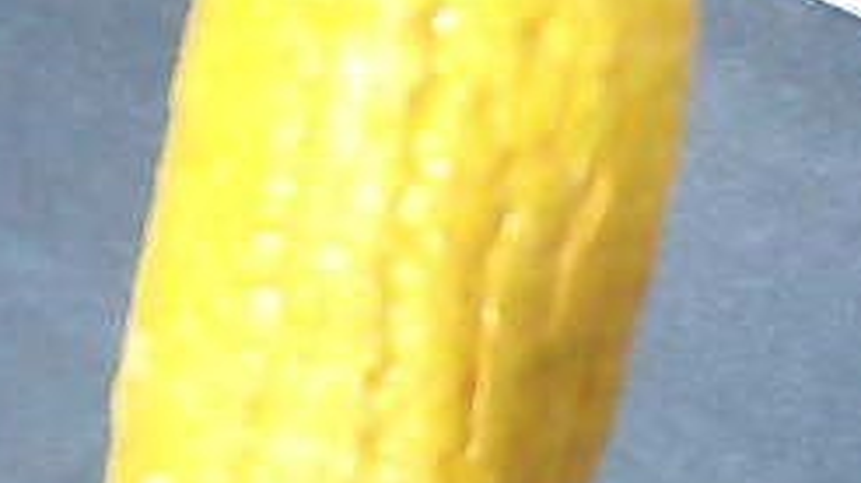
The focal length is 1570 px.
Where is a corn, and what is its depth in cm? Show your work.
Location: (418, 260)
Endpoints: (142, 255), (628, 359)
Size in pixels = √((628 − 142)² + (359 − 255)²) = 497 px
True size ≈ 3.7 cm
Distance = focal length × true size / size in pixels = 1570 × 3.7 / 497 = 11.7 cm
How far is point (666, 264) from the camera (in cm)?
37.2
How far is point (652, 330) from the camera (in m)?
0.368
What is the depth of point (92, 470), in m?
0.390
